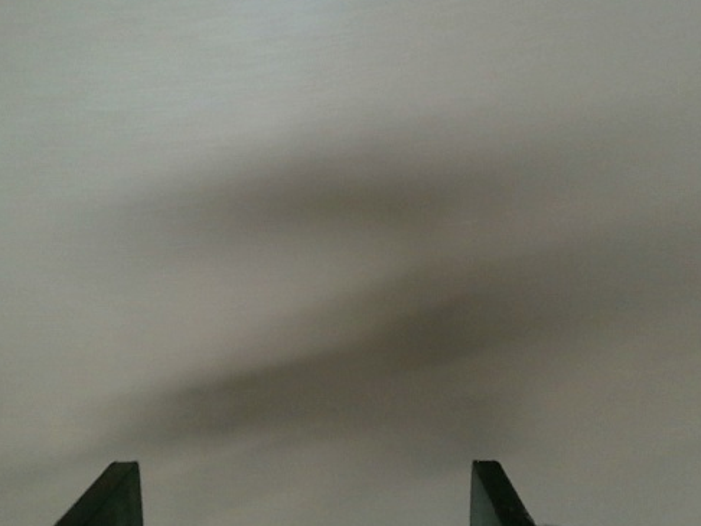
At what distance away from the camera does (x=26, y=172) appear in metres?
0.185

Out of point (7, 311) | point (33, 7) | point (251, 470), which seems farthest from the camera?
point (251, 470)

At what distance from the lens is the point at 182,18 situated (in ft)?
0.582

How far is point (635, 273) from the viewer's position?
211 millimetres

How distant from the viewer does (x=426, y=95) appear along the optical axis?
18.9 centimetres

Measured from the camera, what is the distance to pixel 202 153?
18.8cm

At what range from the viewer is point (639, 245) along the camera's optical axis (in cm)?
20.8

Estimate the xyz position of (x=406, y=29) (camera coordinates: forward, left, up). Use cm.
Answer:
(18.4, -1.8, 7.7)

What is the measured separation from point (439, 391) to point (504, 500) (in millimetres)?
90

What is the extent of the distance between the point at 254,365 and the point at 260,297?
27mm

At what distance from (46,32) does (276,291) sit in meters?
0.113

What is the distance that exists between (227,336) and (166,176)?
0.200 ft

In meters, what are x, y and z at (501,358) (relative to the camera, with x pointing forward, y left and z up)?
(0.215, -0.058, -0.037)

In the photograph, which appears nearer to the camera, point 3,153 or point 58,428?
point 3,153

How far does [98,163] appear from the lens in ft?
0.612

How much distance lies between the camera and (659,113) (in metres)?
0.197

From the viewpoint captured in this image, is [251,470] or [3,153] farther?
[251,470]

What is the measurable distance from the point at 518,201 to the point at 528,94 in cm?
3.7

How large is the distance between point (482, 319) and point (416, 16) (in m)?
0.109

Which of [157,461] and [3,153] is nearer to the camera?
[3,153]

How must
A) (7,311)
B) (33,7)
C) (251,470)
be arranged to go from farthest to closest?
(251,470) > (7,311) > (33,7)

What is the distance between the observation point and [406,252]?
202 mm

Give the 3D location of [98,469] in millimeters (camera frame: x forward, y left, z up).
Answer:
(214, 97, -80)
